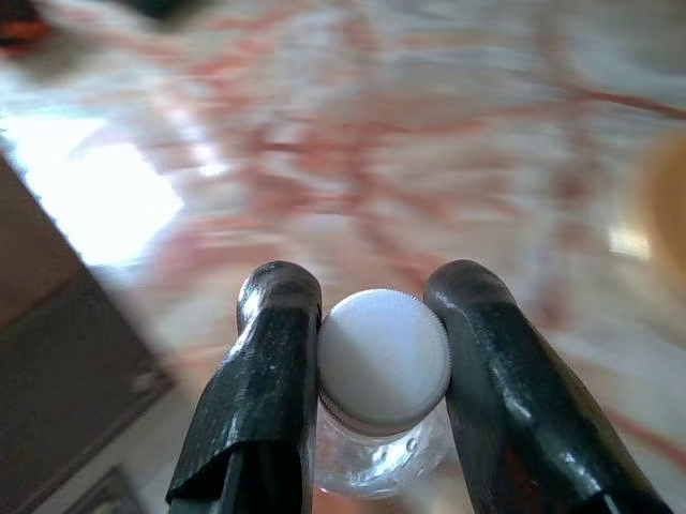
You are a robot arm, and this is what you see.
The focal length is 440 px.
### If I'm looking through this camera, how far away is the white ribbed screw cap at pixel x=384, y=359?
about 81 mm

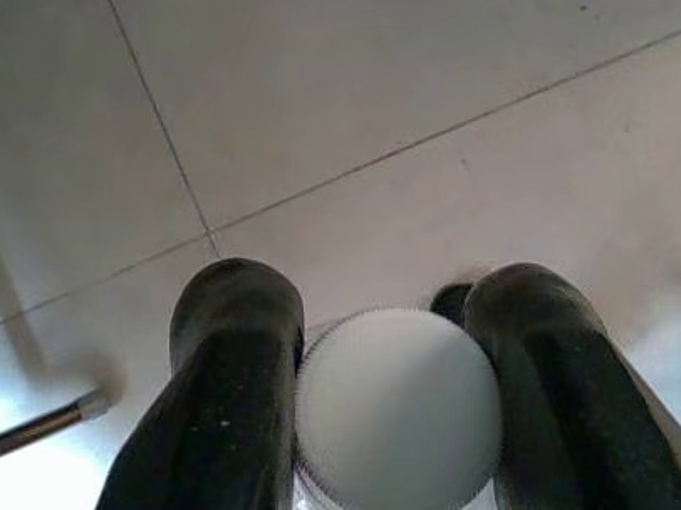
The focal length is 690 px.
### If I'm looking through this camera, how far away is the spot at pixel x=552, y=398?
about 67 mm

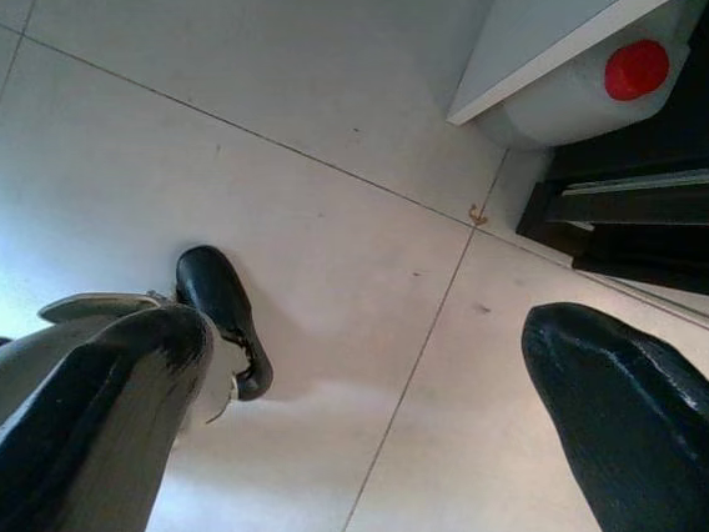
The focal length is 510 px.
### If I'm looking through this camera, how far away is the white fridge door at pixel x=571, y=33?
about 348 mm

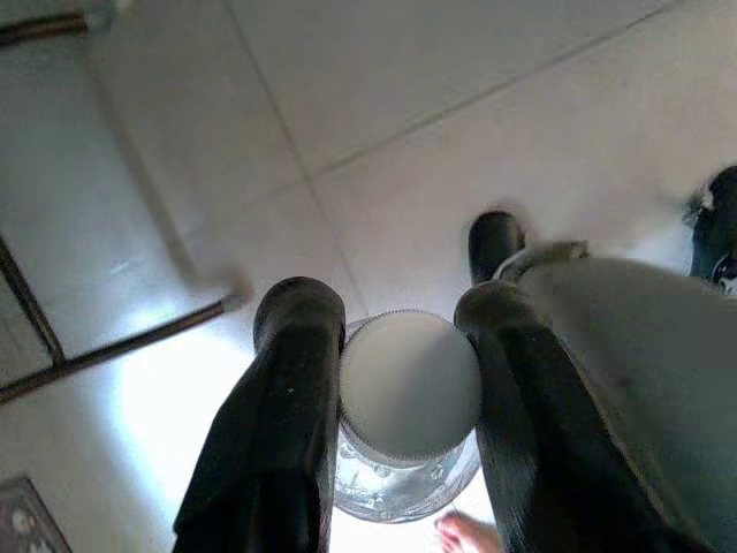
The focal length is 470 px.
### If I'm looking through this camera, how far away is the white screw cap at pixel x=411, y=388?
about 82 mm

